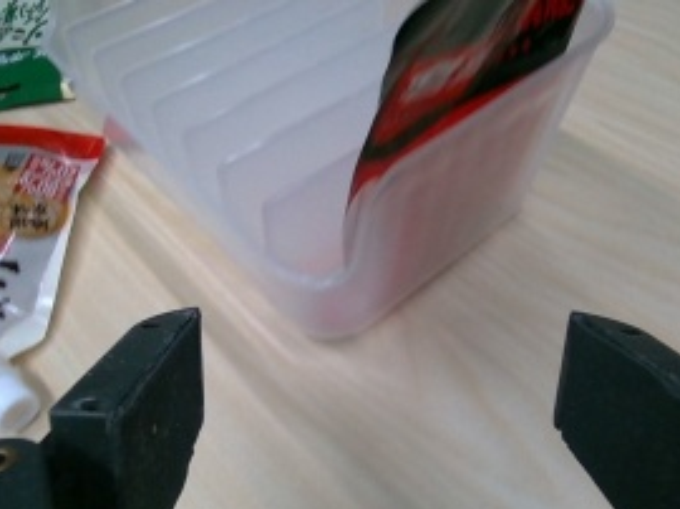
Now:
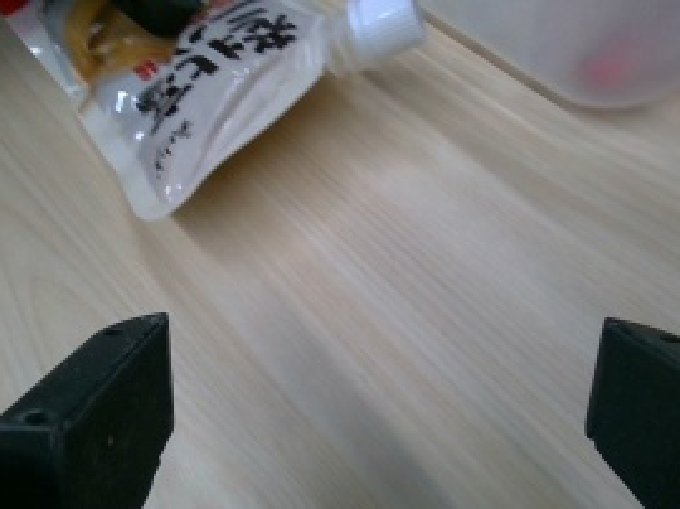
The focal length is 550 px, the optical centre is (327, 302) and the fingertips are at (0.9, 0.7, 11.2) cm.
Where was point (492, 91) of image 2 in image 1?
[249, 307]
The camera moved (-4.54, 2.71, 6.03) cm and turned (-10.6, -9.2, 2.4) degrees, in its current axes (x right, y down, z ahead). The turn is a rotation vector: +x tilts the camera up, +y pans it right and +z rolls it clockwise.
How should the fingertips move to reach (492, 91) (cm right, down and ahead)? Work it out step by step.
Same point in image 1: (249, 307)
Lens distortion: small
Corrected for the turn = (249, 307) rotated by (10.6, 9.2, -2.4) degrees = (336, 206)
Disparity in x = 336 - 492 = -156 px
Pixels from centre = 336 - 327 = 9 px
Depth = (focal length * move right - pixels from centre * move ahead) / disparity = (550 * (-4.54) - 9 * 6.03) / (-156) = (-2497 - 54.27) / (-156) = -2551.27 / (-156) = 16.4 cm
Right of the camera = (x - centre x) * depth / focal length = (492 - 327) * 16.4 / 550 = 4.9 cm
Down from the camera = (y - centre y) * depth / focal length = (91 - 302) * 16.4 / 550 = -6.3 cm
From the fingertips = (right, down, depth) - fingertips = (4.9, -6.3, 16.4) - (0.9, 0.7, 11.2) = (4.0, -7.0, 5.2) cm
Would closing now pinch that exact spot? no
